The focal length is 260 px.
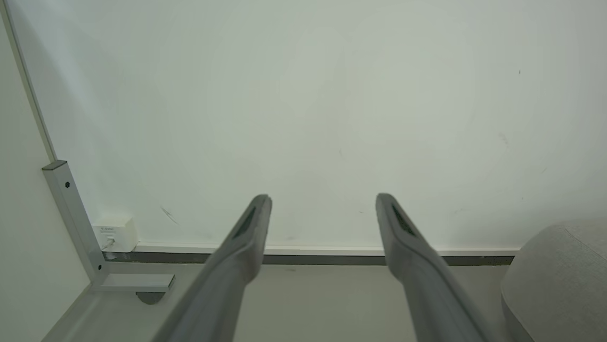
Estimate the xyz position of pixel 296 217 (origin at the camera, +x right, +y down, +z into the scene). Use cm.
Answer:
(-2.0, 13.3, 74.4)

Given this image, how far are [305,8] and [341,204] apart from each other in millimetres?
478

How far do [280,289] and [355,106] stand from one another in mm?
536

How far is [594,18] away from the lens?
526 millimetres

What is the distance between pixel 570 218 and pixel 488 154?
41.7 centimetres

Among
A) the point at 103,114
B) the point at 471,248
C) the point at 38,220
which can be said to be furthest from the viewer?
the point at 471,248

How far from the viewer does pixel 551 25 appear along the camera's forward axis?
1.768 ft

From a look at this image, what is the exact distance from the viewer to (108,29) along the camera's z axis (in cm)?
56.0

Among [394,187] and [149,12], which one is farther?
[394,187]

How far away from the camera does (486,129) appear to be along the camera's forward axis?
639 millimetres

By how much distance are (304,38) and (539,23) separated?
527 millimetres

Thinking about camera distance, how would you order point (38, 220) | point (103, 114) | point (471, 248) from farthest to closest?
1. point (471, 248)
2. point (103, 114)
3. point (38, 220)

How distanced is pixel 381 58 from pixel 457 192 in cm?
43.3

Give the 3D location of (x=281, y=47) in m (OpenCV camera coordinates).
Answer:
(-0.046, -0.266, 0.571)

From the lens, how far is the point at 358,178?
0.695 metres

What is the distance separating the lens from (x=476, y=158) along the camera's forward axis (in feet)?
2.199

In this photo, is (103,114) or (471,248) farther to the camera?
(471,248)

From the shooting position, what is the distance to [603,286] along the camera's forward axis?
37.3 centimetres

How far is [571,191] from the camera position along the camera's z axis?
70.9 centimetres

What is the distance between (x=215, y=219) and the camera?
2.446 feet

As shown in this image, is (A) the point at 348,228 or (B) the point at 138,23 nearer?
(B) the point at 138,23

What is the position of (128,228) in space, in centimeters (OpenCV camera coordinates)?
(-48.3, 15.8, 72.5)

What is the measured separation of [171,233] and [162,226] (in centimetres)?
3.2
